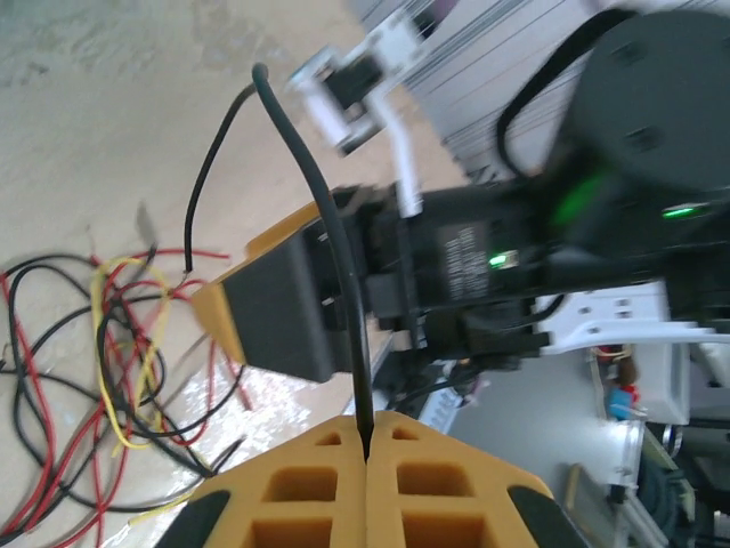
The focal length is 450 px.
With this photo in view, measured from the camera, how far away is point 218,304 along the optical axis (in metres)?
0.171

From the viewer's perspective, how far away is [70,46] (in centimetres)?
34.0

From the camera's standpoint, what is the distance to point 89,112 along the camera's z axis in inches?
13.37

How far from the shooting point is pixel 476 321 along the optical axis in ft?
1.383

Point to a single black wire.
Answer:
(331, 228)

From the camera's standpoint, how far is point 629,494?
0.704m

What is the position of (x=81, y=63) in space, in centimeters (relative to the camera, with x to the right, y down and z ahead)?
(-21.8, -16.2, 34.3)

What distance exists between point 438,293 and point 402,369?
30.3 cm

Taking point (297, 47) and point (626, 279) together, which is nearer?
point (626, 279)

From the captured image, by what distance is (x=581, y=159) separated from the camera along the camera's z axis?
12.6 centimetres

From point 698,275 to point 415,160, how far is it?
0.435 m

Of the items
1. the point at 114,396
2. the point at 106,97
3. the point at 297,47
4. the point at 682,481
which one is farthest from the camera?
the point at 682,481

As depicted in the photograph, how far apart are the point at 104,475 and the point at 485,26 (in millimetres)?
620

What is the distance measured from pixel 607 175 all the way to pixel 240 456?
34.0 centimetres

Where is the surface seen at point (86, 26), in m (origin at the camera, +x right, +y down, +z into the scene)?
(-0.219, -0.195, 0.351)

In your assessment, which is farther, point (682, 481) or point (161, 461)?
point (682, 481)

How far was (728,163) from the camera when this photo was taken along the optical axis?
0.110 metres

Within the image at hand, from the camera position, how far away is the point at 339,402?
16.95 inches
